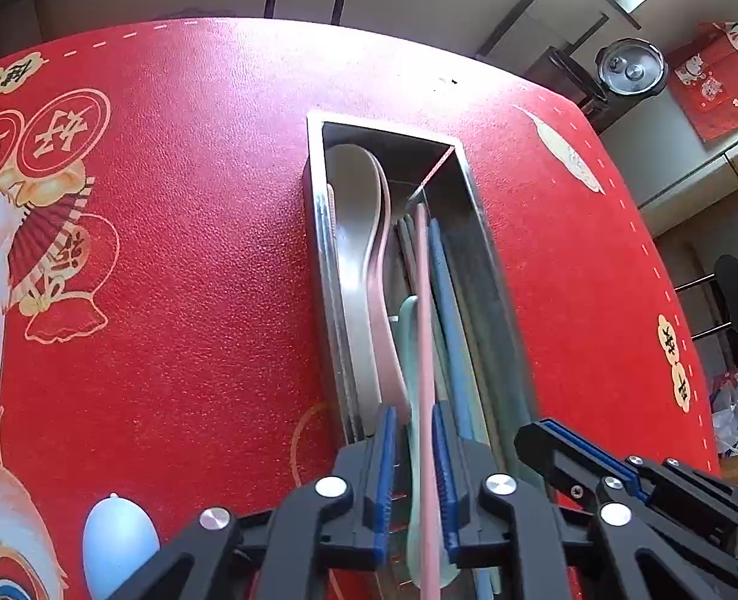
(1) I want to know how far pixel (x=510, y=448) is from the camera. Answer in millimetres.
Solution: About 174 millimetres
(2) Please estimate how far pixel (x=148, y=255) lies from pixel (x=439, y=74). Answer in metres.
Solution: About 0.313 metres
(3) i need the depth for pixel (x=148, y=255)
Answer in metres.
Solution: About 0.163 metres
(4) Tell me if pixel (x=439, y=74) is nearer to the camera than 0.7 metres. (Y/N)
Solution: Y
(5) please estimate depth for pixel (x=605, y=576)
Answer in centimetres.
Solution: About 4.6 centimetres
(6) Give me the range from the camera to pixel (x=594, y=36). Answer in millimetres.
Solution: About 996 millimetres
